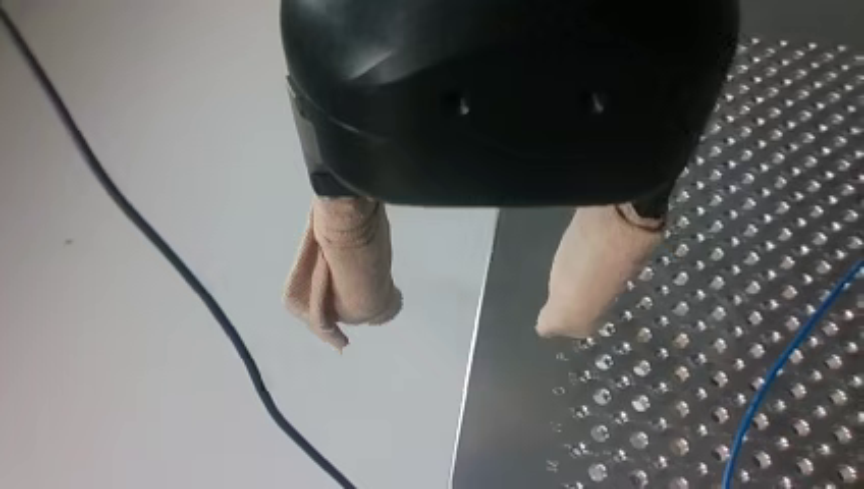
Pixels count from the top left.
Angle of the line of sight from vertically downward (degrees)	32
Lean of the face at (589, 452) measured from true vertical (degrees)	89
